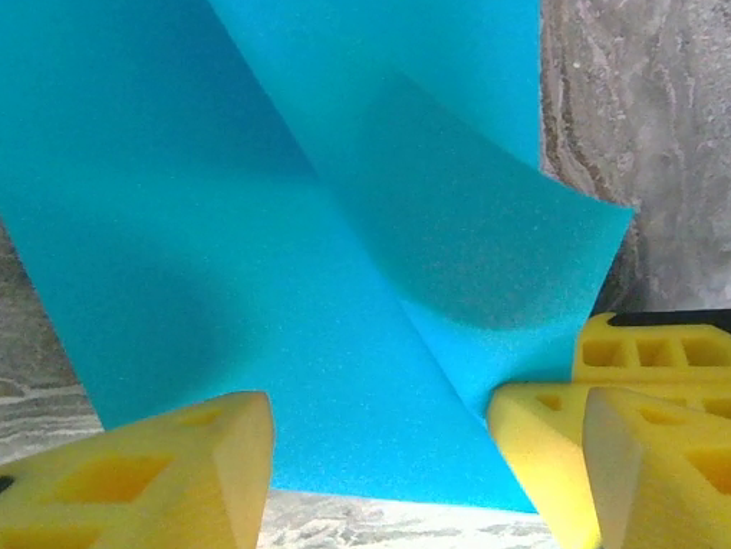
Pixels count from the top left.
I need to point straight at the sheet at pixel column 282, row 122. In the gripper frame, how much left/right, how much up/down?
left by 1.0 inches; up by 1.7 inches

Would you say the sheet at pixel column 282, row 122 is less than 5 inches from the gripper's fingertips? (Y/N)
Y

